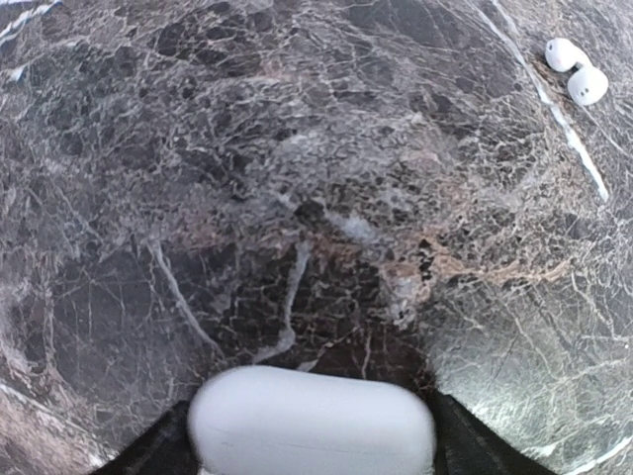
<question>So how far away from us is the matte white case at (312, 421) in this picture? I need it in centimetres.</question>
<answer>approximately 7.1 centimetres</answer>
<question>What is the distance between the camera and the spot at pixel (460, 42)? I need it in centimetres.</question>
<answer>approximately 9.2 centimetres</answer>
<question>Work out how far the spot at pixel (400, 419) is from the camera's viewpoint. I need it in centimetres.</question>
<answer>approximately 7.2 centimetres</answer>
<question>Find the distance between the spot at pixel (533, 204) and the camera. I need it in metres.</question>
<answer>approximately 0.093 metres</answer>
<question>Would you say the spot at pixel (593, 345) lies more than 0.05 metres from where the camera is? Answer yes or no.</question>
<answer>yes</answer>
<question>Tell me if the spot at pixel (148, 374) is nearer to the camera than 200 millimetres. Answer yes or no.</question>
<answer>yes</answer>
